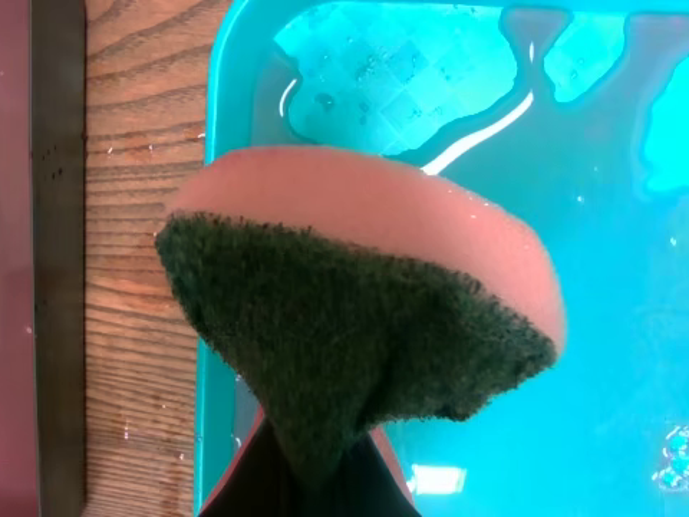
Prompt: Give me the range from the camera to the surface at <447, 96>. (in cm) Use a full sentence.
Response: From the lens, the surface at <447, 96> is about 18.1 cm away.

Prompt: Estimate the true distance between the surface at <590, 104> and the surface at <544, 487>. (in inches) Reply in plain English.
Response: Straight-line distance, the surface at <590, 104> to the surface at <544, 487>: 6.3 in.

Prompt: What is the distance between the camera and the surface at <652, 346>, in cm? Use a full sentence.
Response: Seen from the camera, the surface at <652, 346> lies at a depth of 19.5 cm.

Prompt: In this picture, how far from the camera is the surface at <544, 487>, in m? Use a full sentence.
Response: Seen from the camera, the surface at <544, 487> lies at a depth of 0.208 m.

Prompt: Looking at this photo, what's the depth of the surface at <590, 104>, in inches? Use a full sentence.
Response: Relative to the camera, the surface at <590, 104> sits at a depth of 7.1 in.

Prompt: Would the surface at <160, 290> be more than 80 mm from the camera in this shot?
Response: Yep.

